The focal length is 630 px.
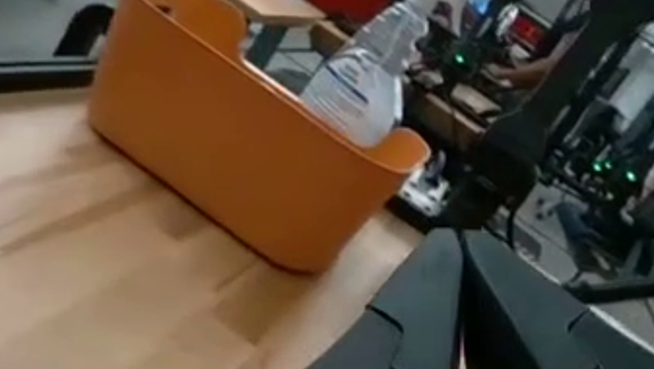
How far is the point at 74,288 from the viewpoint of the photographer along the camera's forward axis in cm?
37.3

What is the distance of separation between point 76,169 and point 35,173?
0.114 ft

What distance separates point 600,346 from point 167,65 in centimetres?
45.5

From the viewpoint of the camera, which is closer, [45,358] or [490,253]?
[490,253]

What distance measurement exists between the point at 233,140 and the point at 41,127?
0.146 m

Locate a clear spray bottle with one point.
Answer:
(365, 70)

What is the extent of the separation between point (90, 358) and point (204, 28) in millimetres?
378

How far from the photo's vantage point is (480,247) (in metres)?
0.094

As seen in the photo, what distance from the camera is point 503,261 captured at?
0.089 metres

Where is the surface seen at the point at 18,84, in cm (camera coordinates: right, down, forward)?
(-24.0, -8.0, 52.5)

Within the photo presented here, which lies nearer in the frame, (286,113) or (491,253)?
(491,253)

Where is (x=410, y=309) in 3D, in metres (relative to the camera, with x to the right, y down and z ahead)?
(0.010, 0.015, 0.074)

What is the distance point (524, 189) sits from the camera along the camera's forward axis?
2.302 ft

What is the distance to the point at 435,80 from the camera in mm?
1858

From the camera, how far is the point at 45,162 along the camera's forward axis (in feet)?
1.518

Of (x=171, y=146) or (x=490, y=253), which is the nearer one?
(x=490, y=253)

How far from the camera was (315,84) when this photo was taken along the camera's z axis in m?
0.693

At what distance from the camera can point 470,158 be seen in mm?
733
